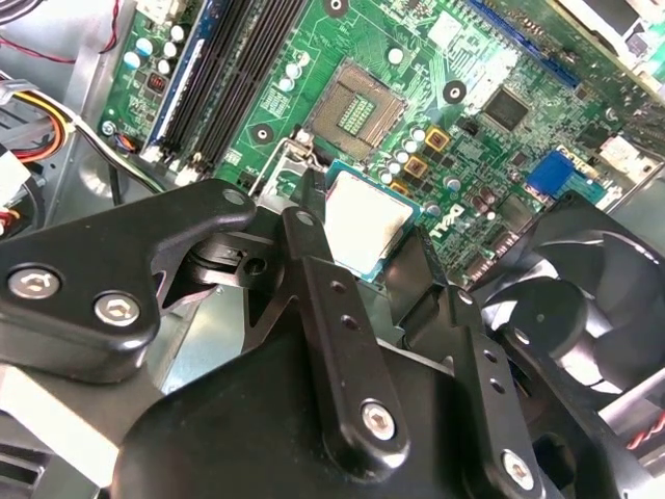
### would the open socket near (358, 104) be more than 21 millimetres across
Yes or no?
Yes.

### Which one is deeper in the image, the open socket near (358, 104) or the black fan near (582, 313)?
The farther one is the open socket.

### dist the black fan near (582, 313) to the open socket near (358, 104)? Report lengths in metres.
Roughly 0.145 metres.

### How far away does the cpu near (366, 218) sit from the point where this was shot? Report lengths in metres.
It's about 0.150 metres away.

